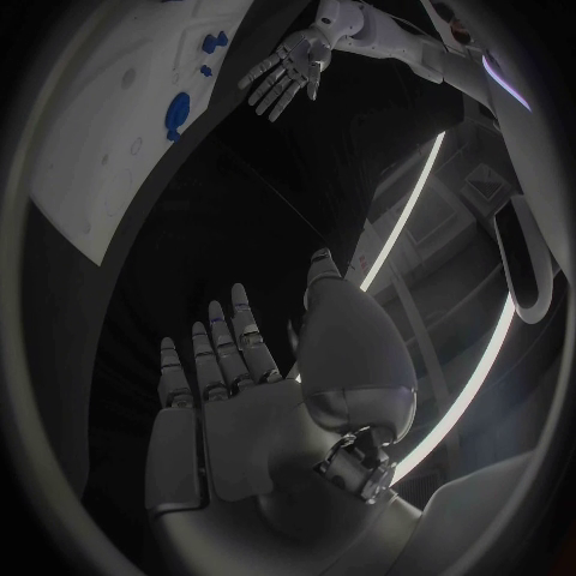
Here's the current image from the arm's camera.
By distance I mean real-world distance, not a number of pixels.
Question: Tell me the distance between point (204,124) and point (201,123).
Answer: 3.1 cm.

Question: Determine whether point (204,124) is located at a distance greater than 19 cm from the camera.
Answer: Yes.

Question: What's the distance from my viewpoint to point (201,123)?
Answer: 32.2 cm.

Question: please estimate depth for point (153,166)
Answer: 22.5 cm.

